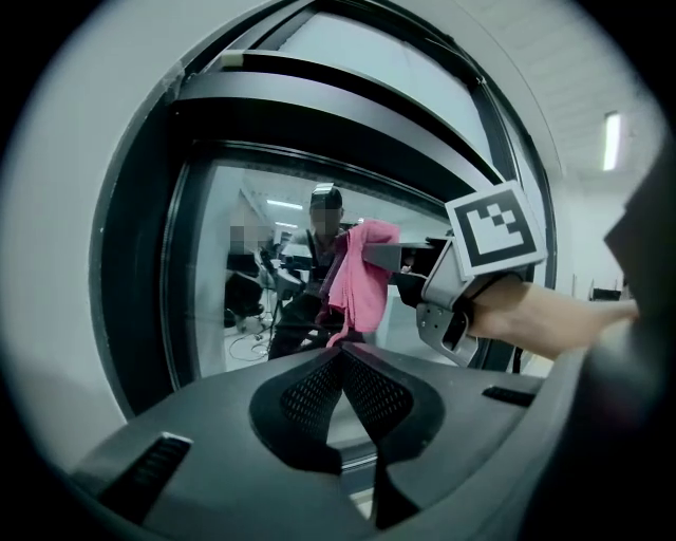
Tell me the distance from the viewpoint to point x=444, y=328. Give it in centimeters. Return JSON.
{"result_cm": 12.7}
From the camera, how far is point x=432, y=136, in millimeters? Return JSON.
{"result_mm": 184}
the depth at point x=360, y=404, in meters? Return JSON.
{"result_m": 0.081}
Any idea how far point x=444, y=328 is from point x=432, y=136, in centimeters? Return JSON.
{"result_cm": 26.8}
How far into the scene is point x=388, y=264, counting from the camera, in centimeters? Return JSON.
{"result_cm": 17.6}
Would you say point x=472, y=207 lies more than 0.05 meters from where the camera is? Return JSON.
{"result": true}
